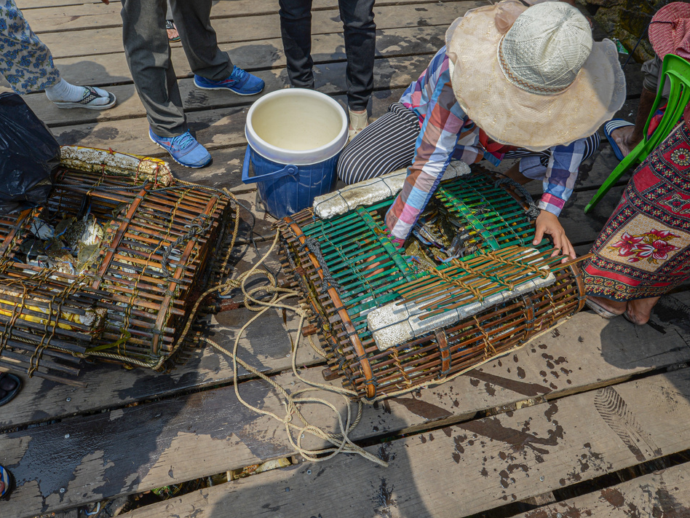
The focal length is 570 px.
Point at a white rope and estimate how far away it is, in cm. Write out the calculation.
Pixel: (299, 397)
Edge pixels: (240, 277), (334, 456)
Span in the image = sqrt((334 - 240)^2 + (456 - 277)^2) = 202 px
True span: about 53.2 cm
Depth = focal length * true span / span in the image = 570 * 53.2 / 202 = 150.1 cm
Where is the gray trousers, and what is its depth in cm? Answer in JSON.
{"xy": [146, 11], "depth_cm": 168.8}
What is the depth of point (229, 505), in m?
1.353
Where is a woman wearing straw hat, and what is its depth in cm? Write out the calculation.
Pixel: (498, 110)
Edge pixels: (345, 181), (613, 51)
Span in the image = sqrt((613 - 345)^2 + (181 - 51)^2) = 298 px
True span: about 69.6 cm
Depth = focal length * true span / span in the image = 570 * 69.6 / 298 = 133.1 cm
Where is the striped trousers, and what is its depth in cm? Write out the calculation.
Pixel: (404, 142)
Edge pixels: (343, 149), (592, 151)
Span in the image = sqrt((592 - 343)^2 + (151 - 149)^2) = 249 px
True span: about 75.7 cm
Depth = focal length * true span / span in the image = 570 * 75.7 / 249 = 173.3 cm
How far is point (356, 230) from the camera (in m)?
1.543
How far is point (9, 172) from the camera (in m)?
1.417
